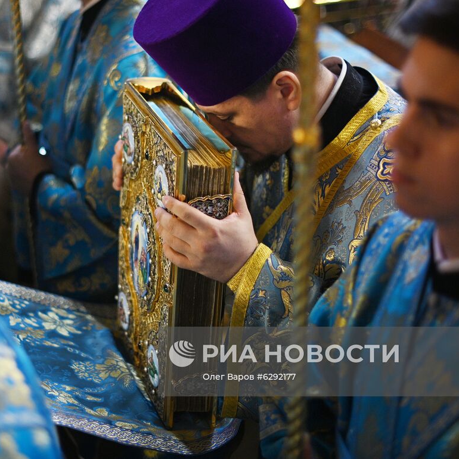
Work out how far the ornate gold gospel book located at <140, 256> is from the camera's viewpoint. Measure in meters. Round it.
1.4

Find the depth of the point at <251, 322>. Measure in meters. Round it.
1.3

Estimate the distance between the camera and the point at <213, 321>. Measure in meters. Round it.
1.3

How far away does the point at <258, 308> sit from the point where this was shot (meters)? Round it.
1.3

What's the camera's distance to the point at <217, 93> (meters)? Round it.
1.4

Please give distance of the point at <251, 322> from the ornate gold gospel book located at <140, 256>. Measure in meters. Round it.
0.2

